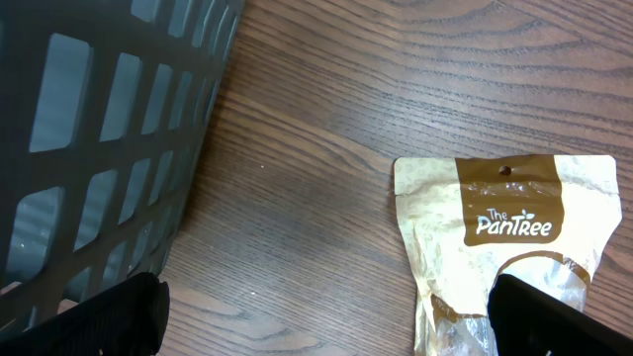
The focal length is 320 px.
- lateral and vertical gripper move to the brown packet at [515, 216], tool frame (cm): right 13.5; down 4.6
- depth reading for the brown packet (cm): 21.7
